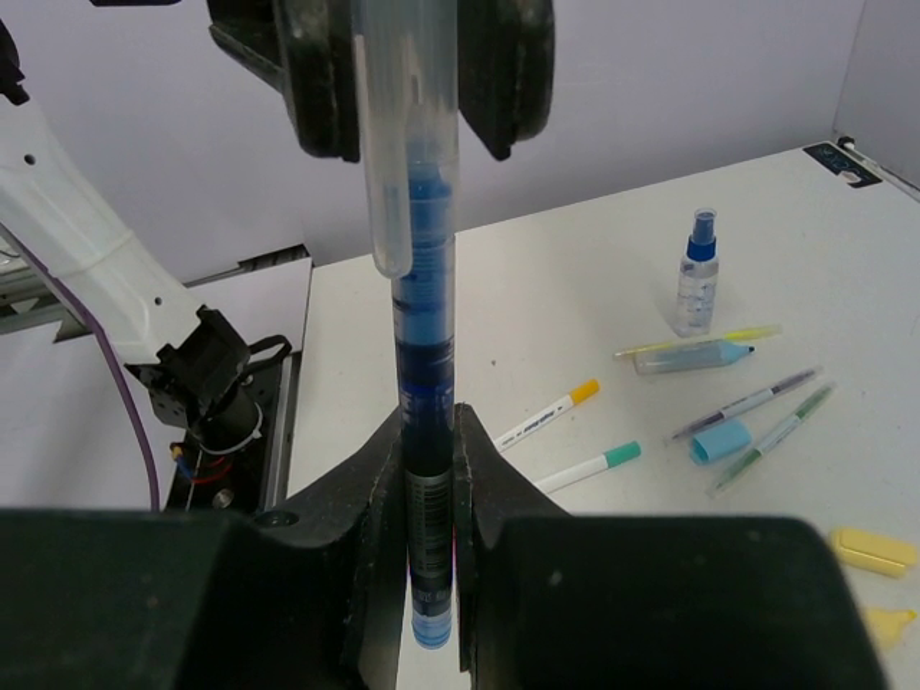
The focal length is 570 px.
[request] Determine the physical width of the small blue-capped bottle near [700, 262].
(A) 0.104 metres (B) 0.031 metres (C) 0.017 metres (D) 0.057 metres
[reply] B
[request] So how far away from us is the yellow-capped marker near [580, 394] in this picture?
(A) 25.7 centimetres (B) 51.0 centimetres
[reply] B
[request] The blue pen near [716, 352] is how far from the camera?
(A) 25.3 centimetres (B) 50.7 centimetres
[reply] B
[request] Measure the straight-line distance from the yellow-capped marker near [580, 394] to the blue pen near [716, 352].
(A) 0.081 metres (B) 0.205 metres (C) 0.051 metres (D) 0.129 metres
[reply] D
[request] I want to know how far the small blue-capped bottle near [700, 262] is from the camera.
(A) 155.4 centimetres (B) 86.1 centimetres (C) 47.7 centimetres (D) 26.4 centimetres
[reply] C
